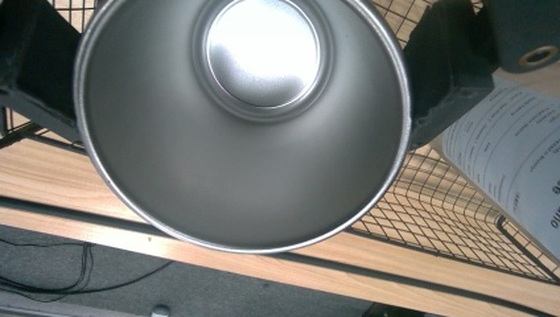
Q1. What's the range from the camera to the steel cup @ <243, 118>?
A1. It's roughly 115 mm from the lens.

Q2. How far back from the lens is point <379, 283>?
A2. About 320 mm.

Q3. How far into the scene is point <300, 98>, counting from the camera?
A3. 117 mm or so.

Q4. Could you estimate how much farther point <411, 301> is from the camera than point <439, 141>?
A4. Estimated 136 mm.

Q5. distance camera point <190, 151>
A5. 95 mm, roughly.

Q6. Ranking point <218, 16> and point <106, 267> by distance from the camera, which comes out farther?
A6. Looks like point <106, 267>.

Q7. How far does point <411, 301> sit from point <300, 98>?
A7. My estimate is 333 mm.

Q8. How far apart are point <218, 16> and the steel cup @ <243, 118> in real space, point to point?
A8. 37 mm or so.

